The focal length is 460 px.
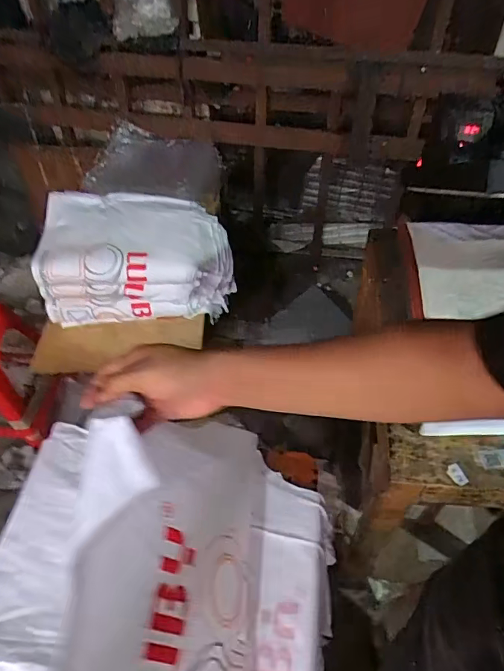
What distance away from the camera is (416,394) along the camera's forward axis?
1.431 feet

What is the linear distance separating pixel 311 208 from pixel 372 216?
246 millimetres

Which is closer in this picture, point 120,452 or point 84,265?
point 120,452

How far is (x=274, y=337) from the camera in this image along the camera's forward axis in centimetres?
186.4

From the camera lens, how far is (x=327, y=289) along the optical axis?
183.1 centimetres

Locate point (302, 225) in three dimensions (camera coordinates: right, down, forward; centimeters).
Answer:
(20.9, -45.2, 189.4)

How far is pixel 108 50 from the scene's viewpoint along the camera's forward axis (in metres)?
1.480

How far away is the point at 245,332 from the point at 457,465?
46.71 inches

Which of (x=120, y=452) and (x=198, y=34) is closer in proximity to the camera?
(x=120, y=452)

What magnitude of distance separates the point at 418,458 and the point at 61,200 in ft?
3.141

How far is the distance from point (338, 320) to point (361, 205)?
470mm

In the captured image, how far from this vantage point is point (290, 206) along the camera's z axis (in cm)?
186.6

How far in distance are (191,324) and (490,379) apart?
87.1 cm

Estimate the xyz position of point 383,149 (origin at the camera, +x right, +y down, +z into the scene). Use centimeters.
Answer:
(47.9, -68.2, 168.6)

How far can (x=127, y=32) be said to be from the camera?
135.2 cm

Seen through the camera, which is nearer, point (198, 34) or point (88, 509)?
point (88, 509)

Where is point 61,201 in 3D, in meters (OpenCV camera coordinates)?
(-0.452, -0.319, 1.097)

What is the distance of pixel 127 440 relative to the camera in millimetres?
440

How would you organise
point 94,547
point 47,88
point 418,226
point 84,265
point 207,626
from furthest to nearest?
point 47,88, point 84,265, point 418,226, point 207,626, point 94,547

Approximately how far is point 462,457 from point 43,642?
639 millimetres

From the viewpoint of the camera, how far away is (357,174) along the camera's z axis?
182.6 cm

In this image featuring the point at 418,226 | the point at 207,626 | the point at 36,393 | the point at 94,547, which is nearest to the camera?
the point at 94,547

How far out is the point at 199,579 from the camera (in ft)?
1.640
